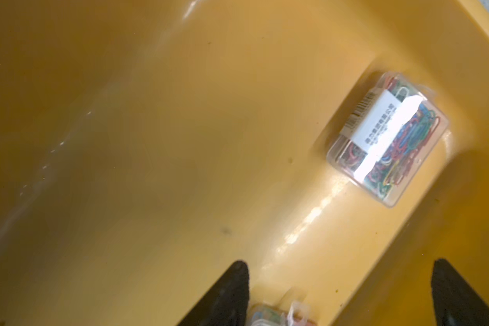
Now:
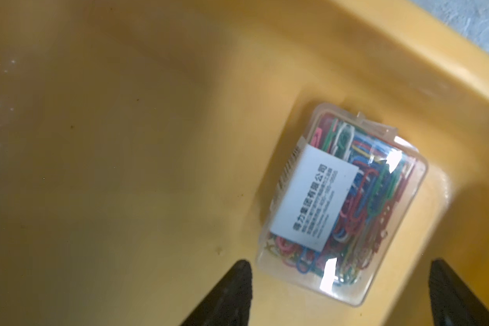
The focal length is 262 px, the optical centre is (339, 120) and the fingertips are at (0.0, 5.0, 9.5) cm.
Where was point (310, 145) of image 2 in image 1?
[386, 90]
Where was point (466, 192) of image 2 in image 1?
[461, 155]
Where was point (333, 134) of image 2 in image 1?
[399, 88]
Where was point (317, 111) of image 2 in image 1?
[386, 74]
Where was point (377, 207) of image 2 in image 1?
[413, 145]
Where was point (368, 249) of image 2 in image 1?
[401, 172]
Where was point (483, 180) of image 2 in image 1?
[474, 146]
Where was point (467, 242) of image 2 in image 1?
[458, 188]
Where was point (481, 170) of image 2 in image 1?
[475, 138]
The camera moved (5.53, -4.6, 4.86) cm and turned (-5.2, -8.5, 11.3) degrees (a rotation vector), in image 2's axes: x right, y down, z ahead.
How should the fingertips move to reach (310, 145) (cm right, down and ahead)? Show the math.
In image 1: (386, 90)
Lens distortion: small
With the camera's turn undone = (386, 90) rotated by (5.2, 8.5, -11.3) degrees = (419, 51)
Parallax in x = 419 - 310 = 109 px
Pixels from centre = 419 - 339 = 80 px
Depth = (focal length · move right - pixels from centre · move ahead) / parallax = (262 · 5.53 - 80 · 4.86) / 109 = (1448.86 - 388.8) / 109 = 1060.06 / 109 = 9.7 cm
Right of the camera = (x - centre x) · depth / focal length = (310 - 339) · 9.7 / 262 = -1.1 cm
Down from the camera = (y - centre y) · depth / focal length = (145 - 120) · 9.7 / 262 = 0.9 cm
Offset = (right, down, depth) - fingertips = (-1.1, 0.9, 9.7) - (0.0, 5.0, 9.5) = (-1.1, -4.1, 0.2) cm
Between the fingers? no
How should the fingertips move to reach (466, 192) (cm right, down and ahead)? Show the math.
In image 1: (461, 155)
Lens distortion: small
With the camera's turn undone = (461, 155) rotated by (5.2, 8.5, -11.3) degrees = (514, 103)
Parallax in y = 103 - 192 = -89 px
Pixels from centre = 103 - 120 = -17 px
Depth = (focal length · move down - pixels from centre · move ahead) / parallax = (262 · (-4.6) - (-17) · 4.86) / (-89) = (-1205.2 - (-82.62)) / (-89) = -1122.58 / (-89) = 12.6 cm
Right of the camera ≈ 6.2 cm
Down from the camera ≈ 3.3 cm
Offset = (right, down, depth) - fingertips = (6.2, 3.3, 12.6) - (0.0, 5.0, 9.5) = (6.2, -1.7, 3.1) cm
Between the fingers? no
